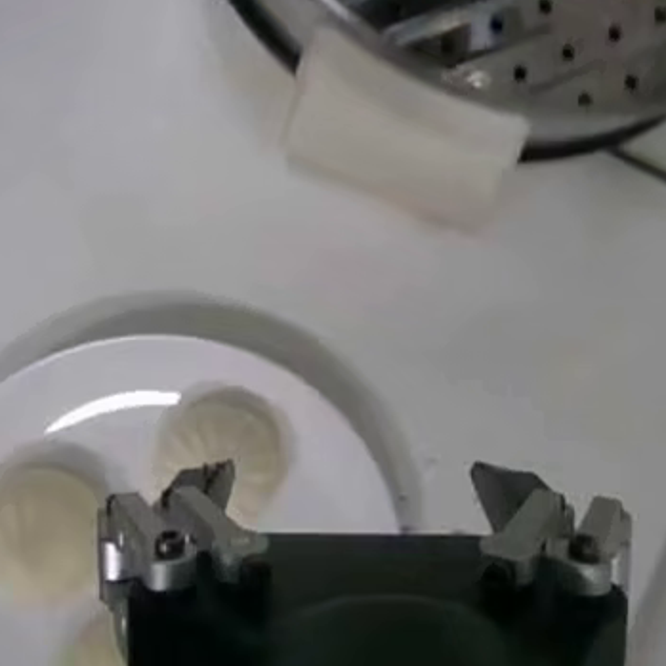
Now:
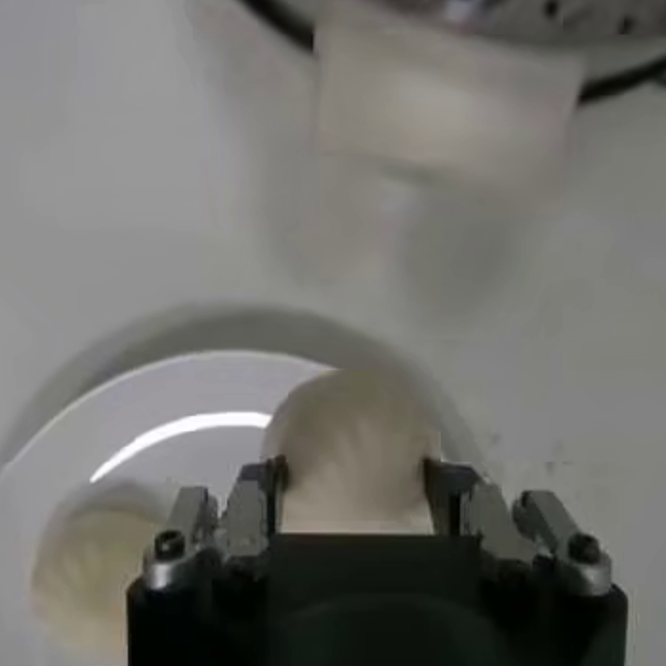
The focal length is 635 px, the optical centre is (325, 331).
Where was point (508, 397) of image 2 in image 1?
[441, 423]
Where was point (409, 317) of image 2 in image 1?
[359, 334]
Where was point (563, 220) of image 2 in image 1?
[516, 268]
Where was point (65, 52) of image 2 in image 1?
[81, 41]
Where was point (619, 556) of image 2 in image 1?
hidden
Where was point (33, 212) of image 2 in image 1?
[26, 182]
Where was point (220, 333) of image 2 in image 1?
[182, 320]
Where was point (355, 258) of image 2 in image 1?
[318, 272]
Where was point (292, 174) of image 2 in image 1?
[272, 186]
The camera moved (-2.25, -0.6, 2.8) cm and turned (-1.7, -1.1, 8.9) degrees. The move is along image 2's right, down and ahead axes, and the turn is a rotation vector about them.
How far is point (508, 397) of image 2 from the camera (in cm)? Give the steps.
Match in image 1: (441, 423)
Lens distortion: small
Corrected for the turn = (441, 423) rotated by (1.7, 1.1, -8.9) degrees = (465, 384)
Parallax in x = 465 - 508 = -43 px
Pixels from centre = 465 - 325 = 140 px
Depth = (focal length * move right - pixels from centre * move ahead) / parallax = (635 * (-2.25) - 140 * 2.8) / (-43) = (-1428.75 - 392) / (-43) = -1820.75 / (-43) = 42.3 cm
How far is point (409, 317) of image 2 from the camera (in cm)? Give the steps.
Match in image 1: (359, 334)
Lens distortion: small
Corrected for the turn = (359, 334) rotated by (1.7, 1.1, -8.9) degrees = (370, 309)
Parallax in x = 370 - 409 = -39 px
Pixels from centre = 370 - 325 = 45 px
Depth = (focal length * move right - pixels from centre * move ahead) / parallax = (635 * (-2.25) - 45 * 2.8) / (-39) = (-1428.75 - 126) / (-39) = -1554.75 / (-39) = 39.9 cm
